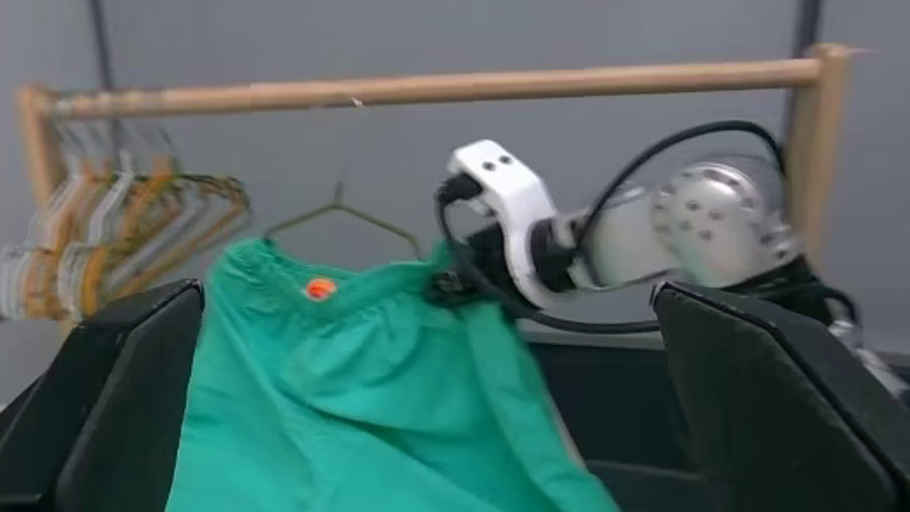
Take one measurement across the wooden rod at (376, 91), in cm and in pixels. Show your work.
Real span ≈ 70.8 cm
Endpoints: (54, 106), (819, 71)
Span in pixels = √((819 − 54)² + (106 − 71)²) = 766 px
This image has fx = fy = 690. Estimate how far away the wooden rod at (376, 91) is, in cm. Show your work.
Depth = focal length × real span ÷ span in pixels = 690 × 70.8 ÷ 766 = 63.8 cm
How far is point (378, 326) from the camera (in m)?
0.545
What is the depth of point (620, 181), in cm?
44.0
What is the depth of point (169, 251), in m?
0.708
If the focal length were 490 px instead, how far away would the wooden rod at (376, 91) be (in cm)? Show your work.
Depth = focal length × real span ÷ span in pixels = 490 × 70.8 ÷ 766 = 45.3 cm
